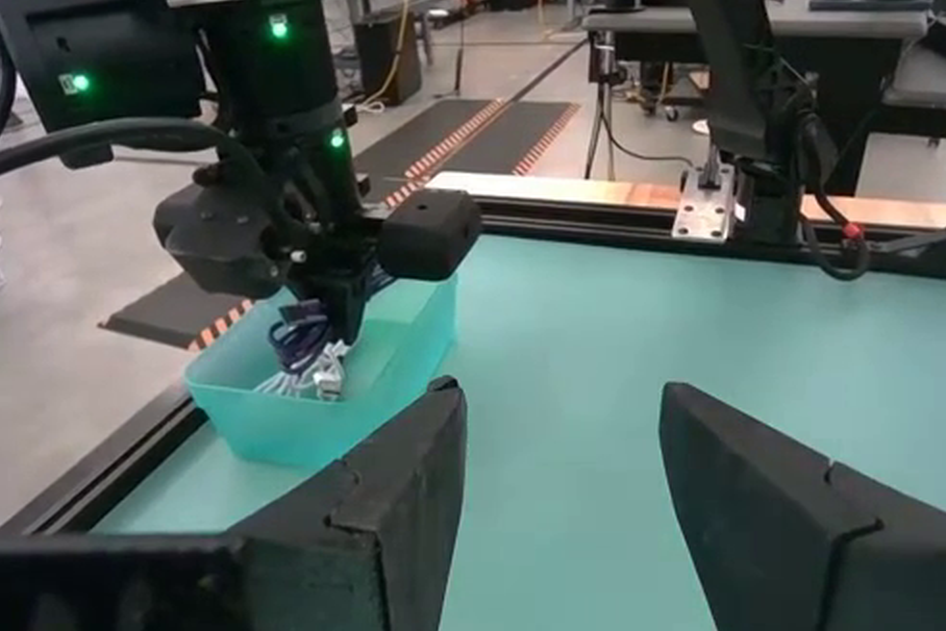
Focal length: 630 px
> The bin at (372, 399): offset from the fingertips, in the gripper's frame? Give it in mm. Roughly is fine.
Left 91 millimeters, then down 124 millimeters, then forward 225 millimeters.
